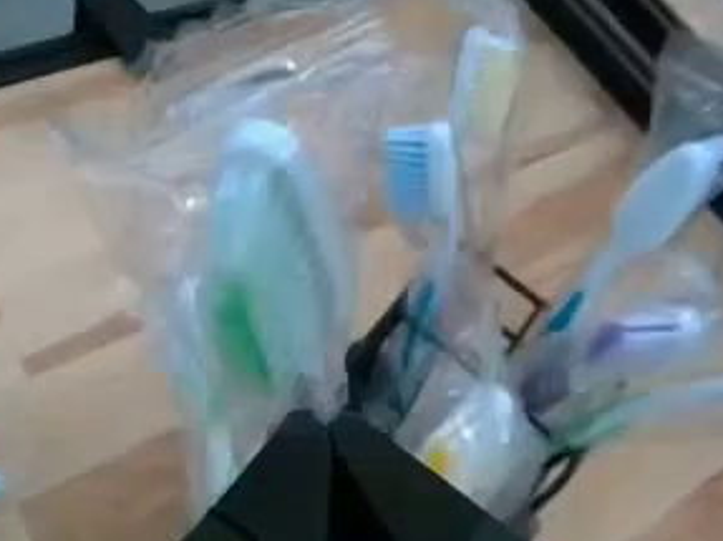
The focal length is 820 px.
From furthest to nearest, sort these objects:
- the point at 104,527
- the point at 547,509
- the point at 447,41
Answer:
the point at 447,41 → the point at 547,509 → the point at 104,527

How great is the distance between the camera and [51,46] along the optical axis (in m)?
0.393

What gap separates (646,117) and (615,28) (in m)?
0.063

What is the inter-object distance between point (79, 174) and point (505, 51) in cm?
21.7

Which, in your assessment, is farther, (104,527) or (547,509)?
(547,509)

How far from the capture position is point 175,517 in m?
0.299

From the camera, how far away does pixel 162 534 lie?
11.58 inches

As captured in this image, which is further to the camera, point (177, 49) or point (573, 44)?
point (573, 44)

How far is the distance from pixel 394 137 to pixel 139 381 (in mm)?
182

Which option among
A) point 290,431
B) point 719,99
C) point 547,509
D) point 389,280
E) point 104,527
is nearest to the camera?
point 290,431

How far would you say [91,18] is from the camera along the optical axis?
0.404 meters

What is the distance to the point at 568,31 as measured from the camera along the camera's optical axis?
0.525m

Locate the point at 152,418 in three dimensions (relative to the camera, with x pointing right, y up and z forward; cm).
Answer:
(-8.4, -5.9, 31.6)

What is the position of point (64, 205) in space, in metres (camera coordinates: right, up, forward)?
(-0.133, 0.029, 0.350)

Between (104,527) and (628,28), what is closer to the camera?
(104,527)

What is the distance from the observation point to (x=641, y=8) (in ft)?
1.758

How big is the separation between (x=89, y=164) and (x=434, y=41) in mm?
223

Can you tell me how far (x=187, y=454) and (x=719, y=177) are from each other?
0.212 meters

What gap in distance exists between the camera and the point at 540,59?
1.680 ft

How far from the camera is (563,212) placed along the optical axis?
0.452 meters

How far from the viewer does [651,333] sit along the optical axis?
0.569ft

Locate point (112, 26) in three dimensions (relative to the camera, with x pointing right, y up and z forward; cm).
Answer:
(-12.6, 12.2, 40.0)

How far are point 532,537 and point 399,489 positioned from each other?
0.290 meters
